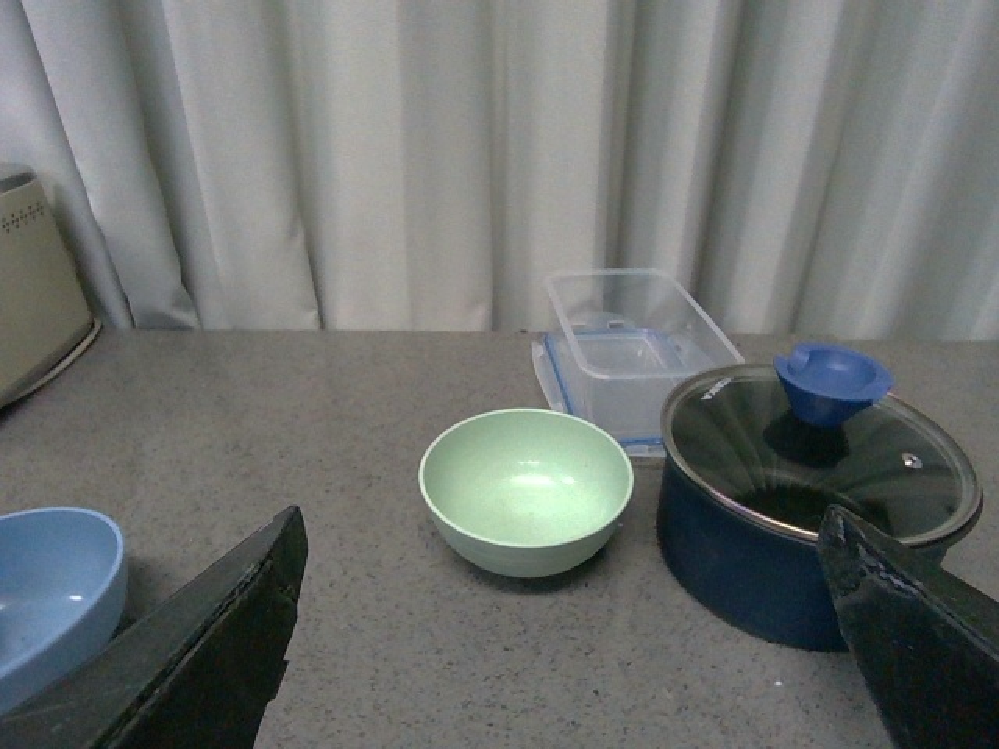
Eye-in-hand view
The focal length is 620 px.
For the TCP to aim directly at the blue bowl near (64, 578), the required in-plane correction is 27.4 cm left and 22.2 cm down.
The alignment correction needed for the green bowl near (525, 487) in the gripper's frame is 0.9 cm right and 22.5 cm down.
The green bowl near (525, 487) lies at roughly 45.5 cm from the camera.
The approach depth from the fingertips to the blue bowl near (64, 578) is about 18.8 cm.
